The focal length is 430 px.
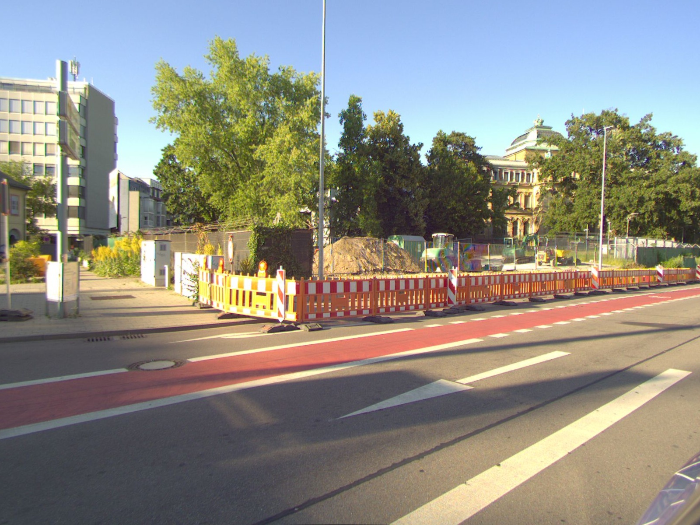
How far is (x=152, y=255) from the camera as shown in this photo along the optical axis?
690 inches

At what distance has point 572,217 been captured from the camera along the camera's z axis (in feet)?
235

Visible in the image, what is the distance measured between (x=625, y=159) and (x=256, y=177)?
181 ft

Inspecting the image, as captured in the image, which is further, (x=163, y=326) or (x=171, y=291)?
(x=171, y=291)

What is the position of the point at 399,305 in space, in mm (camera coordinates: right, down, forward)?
(1333, 1107, 11830)

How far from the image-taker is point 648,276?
26155 mm

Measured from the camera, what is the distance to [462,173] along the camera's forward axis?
2099 inches

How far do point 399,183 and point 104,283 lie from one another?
37.4m

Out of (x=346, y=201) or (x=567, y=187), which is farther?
(x=567, y=187)

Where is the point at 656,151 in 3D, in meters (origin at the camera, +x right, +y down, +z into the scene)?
(44.19, -15.43, 63.44)

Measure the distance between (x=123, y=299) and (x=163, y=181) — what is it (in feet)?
136

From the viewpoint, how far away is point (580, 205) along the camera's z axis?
222ft

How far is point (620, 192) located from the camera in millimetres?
63286

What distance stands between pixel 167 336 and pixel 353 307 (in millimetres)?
5665

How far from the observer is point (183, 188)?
4597 cm

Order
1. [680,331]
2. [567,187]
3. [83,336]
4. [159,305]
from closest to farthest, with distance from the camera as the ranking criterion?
[83,336], [680,331], [159,305], [567,187]

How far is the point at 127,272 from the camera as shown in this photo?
74.2 ft

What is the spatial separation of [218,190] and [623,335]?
3918 centimetres

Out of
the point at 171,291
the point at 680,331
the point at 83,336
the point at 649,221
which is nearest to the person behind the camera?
the point at 83,336

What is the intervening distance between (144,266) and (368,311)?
1253 centimetres

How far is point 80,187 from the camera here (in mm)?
69794

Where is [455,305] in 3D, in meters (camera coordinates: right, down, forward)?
(3.52, 1.38, 14.65)

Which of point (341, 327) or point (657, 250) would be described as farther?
point (657, 250)
